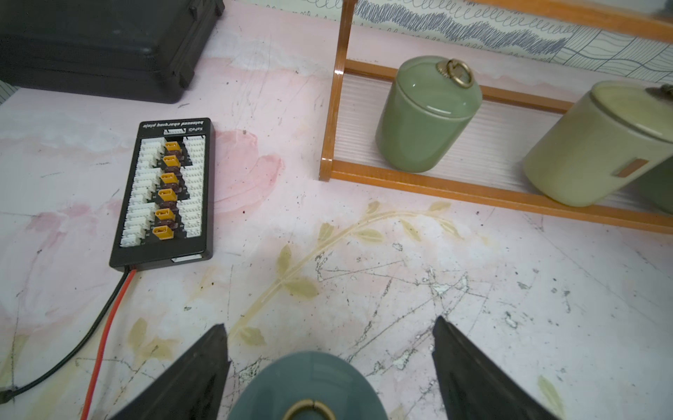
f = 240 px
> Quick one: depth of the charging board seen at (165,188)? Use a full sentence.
The charging board seen at (165,188) has a depth from the camera of 20.8 centimetres.
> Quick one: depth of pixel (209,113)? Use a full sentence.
Pixel (209,113) has a depth from the camera of 28.0 centimetres.
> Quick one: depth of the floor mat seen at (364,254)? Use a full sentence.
The floor mat seen at (364,254) has a depth from the camera of 22.0 centimetres.
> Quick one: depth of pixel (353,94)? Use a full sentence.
Pixel (353,94) has a depth from the camera of 30.6 centimetres.
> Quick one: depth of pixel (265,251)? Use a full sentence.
Pixel (265,251) has a depth from the camera of 21.1 centimetres.
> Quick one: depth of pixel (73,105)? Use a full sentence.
Pixel (73,105) has a depth from the camera of 26.1 centimetres.
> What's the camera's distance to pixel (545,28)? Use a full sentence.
The distance between the lens and pixel (545,28) is 42.5 centimetres.
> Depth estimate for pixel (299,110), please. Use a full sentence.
From the viewpoint of this photo, pixel (299,110) is 30.0 centimetres away.
